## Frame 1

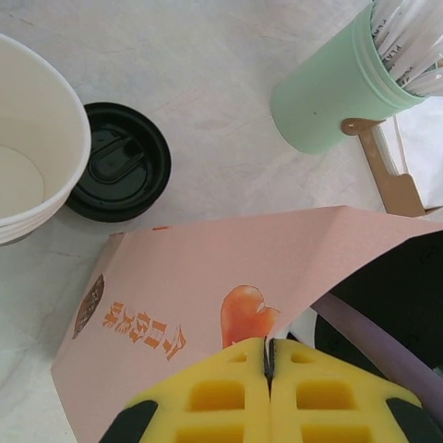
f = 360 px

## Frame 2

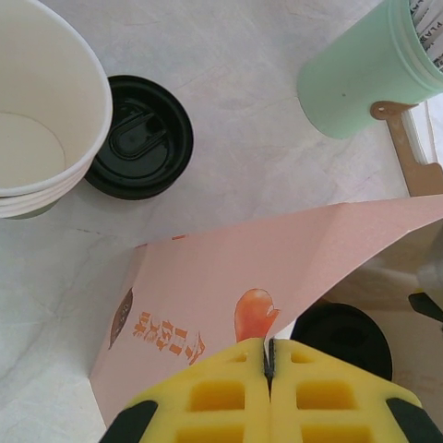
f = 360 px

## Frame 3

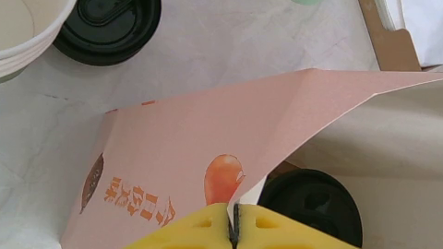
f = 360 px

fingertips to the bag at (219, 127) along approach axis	5.1 centimetres
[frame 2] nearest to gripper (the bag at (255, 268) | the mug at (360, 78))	the bag
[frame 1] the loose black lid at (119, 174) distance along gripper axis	21.7 centimetres
